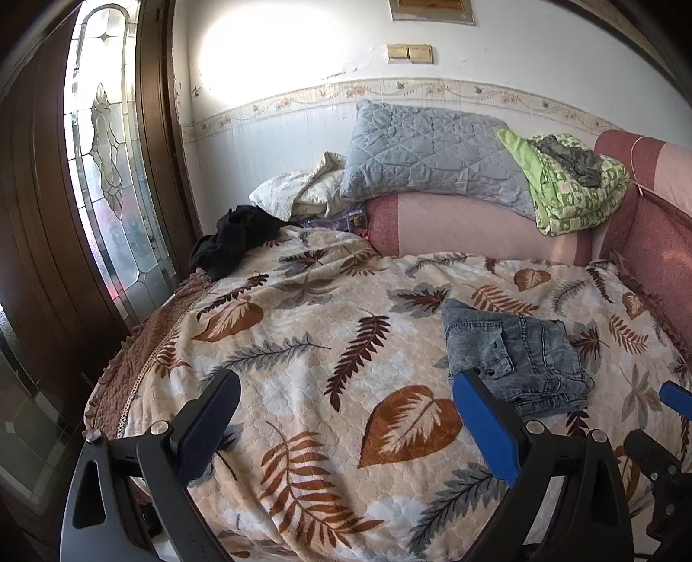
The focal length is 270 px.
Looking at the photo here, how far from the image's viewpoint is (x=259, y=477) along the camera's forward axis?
25.7cm

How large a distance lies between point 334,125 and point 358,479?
107.2 centimetres

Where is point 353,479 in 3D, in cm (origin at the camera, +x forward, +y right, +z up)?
(25.5, 1.0, -21.0)

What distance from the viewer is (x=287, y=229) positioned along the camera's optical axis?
0.826 metres

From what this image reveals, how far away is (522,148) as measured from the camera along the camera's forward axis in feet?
1.893

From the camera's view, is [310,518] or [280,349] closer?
[310,518]

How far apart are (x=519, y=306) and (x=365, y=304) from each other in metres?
0.343

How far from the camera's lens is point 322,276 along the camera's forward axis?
25.06 inches

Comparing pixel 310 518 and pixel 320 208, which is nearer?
pixel 310 518

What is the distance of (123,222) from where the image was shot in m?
0.725

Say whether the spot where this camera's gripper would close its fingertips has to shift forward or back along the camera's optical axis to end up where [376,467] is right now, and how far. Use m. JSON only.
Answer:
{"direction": "forward", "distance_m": 0.134}

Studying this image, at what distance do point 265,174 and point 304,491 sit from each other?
1.143 m

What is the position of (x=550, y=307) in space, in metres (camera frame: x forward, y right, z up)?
(0.480, 0.477, -0.022)

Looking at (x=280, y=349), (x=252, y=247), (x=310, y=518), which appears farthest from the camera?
(x=252, y=247)

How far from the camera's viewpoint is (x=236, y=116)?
903mm

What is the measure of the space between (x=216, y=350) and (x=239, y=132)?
992mm

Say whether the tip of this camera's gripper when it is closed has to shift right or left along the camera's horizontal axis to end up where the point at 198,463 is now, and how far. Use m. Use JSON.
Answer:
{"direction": "left", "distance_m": 0.050}

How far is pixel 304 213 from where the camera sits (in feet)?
2.628

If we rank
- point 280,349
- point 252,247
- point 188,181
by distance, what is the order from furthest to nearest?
point 188,181, point 252,247, point 280,349

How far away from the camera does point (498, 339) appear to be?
357 millimetres

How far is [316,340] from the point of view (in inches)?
18.25

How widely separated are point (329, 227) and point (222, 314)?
436 millimetres

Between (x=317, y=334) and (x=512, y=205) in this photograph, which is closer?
(x=317, y=334)

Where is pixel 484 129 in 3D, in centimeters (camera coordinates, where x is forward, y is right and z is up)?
(64.9, 45.4, 54.9)

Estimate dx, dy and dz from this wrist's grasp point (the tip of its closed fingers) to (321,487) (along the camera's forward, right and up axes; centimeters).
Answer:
(10.8, -2.6, -17.6)

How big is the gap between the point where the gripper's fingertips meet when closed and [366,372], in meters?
0.283

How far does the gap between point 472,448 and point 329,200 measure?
0.716m
